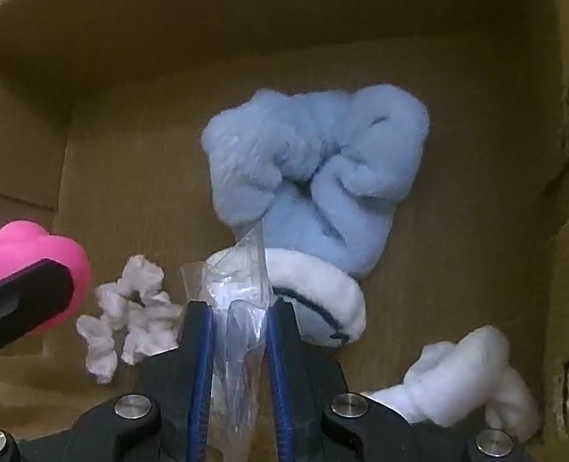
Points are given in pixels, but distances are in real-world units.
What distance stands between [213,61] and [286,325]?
0.173 meters

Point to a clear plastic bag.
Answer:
(236, 325)

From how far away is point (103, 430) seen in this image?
7.1 centimetres

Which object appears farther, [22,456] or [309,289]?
[309,289]

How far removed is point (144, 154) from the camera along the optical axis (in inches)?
9.85

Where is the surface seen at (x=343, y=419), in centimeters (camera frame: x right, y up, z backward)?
(1.1, -3.3, -7.8)

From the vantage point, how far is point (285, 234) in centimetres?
17.9

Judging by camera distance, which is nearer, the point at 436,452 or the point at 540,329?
the point at 436,452

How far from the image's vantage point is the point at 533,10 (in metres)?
0.142

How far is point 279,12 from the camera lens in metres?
0.189

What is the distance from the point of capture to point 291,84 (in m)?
0.220

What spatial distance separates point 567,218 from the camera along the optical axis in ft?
0.422

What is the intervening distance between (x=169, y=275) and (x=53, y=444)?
0.158 meters

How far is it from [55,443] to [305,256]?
10.9 centimetres

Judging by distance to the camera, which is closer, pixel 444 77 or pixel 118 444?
pixel 118 444

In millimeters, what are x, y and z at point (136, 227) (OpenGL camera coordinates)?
(-79, 1, -243)

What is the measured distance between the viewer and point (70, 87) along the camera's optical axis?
265 mm

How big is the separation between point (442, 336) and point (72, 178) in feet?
0.754
